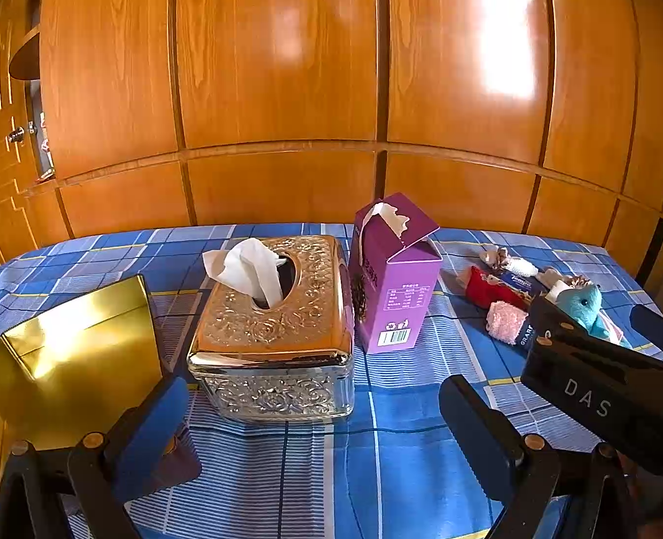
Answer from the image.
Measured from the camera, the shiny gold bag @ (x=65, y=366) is 26.4 centimetres away.
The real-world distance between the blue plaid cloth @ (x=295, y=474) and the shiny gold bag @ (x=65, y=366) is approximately 33.0 centimetres.
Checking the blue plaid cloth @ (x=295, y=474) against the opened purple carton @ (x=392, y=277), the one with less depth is the blue plaid cloth.
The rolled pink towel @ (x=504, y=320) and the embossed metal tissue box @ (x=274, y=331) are 28.9 centimetres apart.
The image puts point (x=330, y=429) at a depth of 23.6 centimetres.
